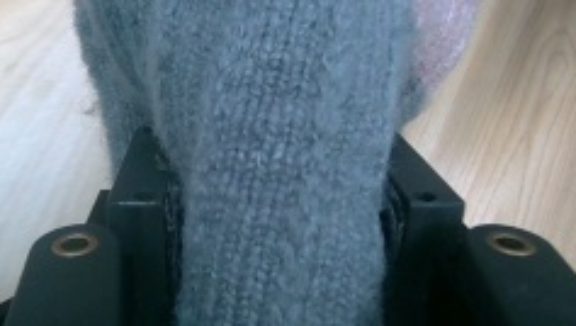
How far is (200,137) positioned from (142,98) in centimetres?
2.8

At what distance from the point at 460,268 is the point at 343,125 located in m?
0.026

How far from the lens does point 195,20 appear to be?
8.5cm

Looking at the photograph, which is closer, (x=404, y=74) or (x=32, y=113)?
(x=404, y=74)

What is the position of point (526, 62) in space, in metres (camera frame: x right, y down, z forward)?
(0.118, -0.051, 0.280)

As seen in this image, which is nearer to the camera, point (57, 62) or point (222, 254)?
point (222, 254)

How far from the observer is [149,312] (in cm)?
8.1

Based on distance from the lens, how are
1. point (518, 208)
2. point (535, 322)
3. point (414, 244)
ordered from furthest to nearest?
point (518, 208), point (414, 244), point (535, 322)

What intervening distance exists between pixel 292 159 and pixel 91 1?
0.171 ft

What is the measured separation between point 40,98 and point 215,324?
0.181m

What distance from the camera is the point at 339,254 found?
0.253 ft

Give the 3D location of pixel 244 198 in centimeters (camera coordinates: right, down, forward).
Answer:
(-0.7, 0.5, 7.7)

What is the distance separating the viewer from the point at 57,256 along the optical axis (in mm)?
71

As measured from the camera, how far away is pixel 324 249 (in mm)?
76

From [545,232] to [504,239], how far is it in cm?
18.7

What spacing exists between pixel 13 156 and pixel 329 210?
0.581 feet

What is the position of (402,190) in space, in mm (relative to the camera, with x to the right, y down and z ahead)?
(18, 5, 88)

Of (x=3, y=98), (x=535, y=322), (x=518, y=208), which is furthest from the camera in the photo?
(x=518, y=208)

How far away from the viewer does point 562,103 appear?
0.904 ft

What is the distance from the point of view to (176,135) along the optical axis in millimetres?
86

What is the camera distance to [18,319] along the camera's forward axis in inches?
2.30

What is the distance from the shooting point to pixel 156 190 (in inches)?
3.26

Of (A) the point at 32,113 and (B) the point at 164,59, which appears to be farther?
(A) the point at 32,113
